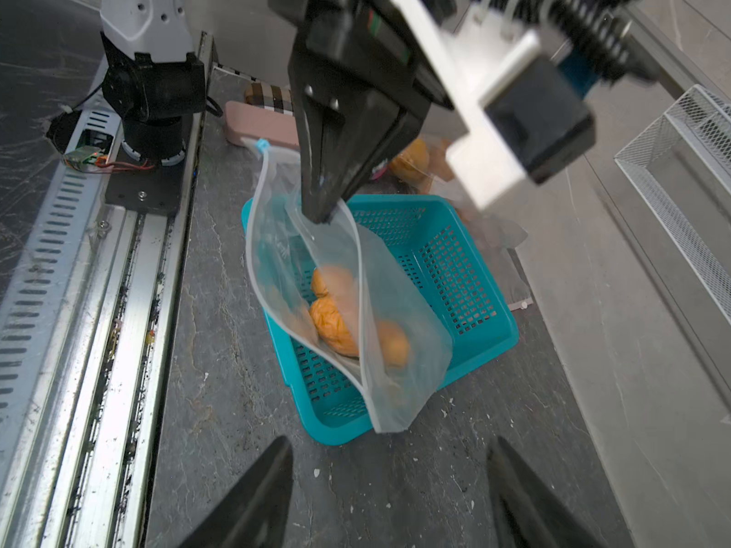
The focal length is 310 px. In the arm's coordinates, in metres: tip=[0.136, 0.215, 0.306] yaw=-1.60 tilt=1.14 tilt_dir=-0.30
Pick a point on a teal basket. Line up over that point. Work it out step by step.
Teal basket: pixel (471, 285)
Where the gripper would land: (243, 484)
Error right in the image: about 0.269 m
Error up in the image: about 0.264 m
Image right, in the arm's axes = (cos(yaw), sin(yaw)) = (cos(-1.60), sin(-1.60)) = (-0.029, -1.000)
Image up, in the arm's axes = (-sin(yaw), cos(yaw)) = (1.000, -0.029)
Move = error right * image right + error up * image up = 0.269 * (-0.029, -1.000) + 0.264 * (1.000, -0.029) = (0.256, -0.277) m
Goal = tip + move = (0.136, 0.215) + (0.256, -0.277) = (0.392, -0.062) m
Distance to move = sqrt(0.256^2 + (-0.277)^2) = 0.377 m
Lined up before moving (within 0.02 m)? 0.377 >= 0.02, so no
